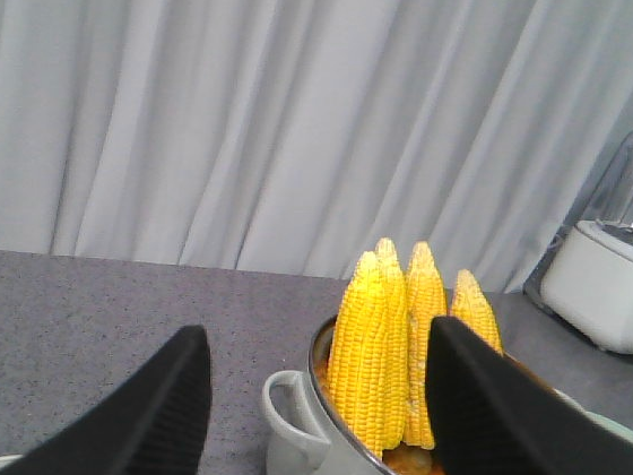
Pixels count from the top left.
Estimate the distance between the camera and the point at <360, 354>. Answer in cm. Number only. 43.6
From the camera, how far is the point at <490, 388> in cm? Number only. 8.8
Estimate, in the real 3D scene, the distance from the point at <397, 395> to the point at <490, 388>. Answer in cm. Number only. 40.5
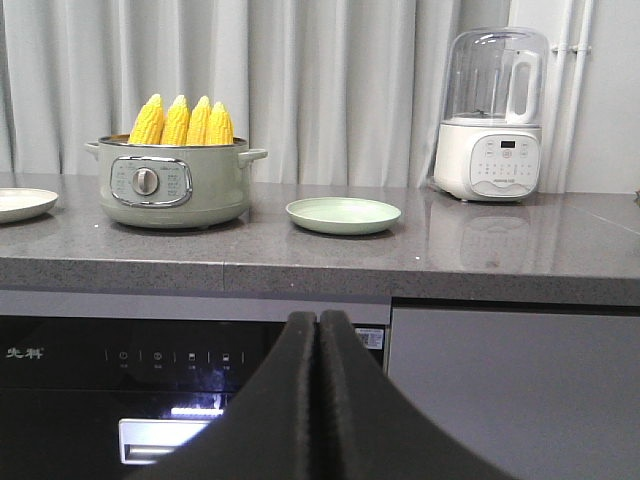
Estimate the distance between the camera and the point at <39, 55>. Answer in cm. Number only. 119.9
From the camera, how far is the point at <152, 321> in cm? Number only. 67.8
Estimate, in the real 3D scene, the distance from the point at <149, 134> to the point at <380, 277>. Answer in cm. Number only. 48.4
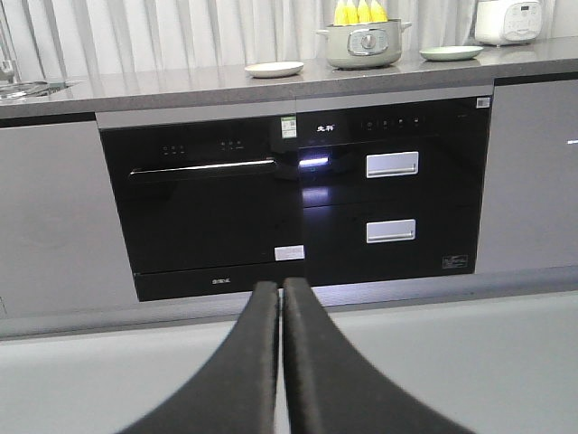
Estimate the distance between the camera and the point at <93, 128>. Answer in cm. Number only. 129.9
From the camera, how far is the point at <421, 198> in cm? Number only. 144.3
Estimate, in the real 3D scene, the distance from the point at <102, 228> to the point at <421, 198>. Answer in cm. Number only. 102.6
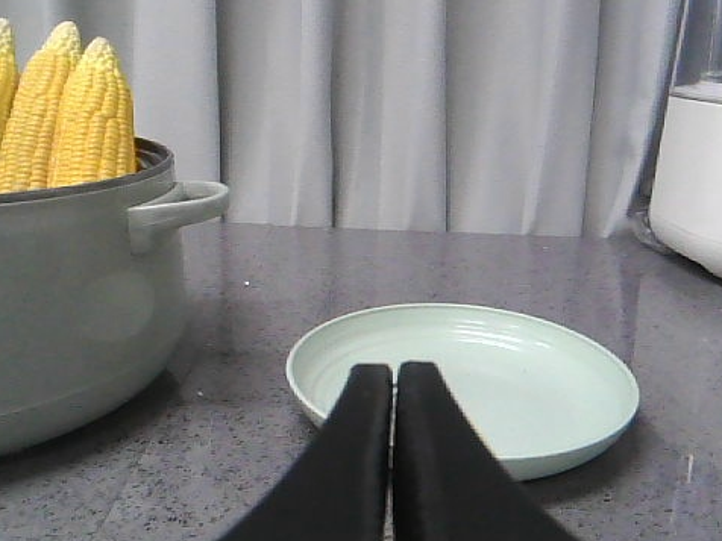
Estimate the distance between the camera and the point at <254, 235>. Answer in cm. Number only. 80.2
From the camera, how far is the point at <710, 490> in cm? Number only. 37.2
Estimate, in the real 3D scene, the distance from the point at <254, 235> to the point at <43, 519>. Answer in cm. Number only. 48.3
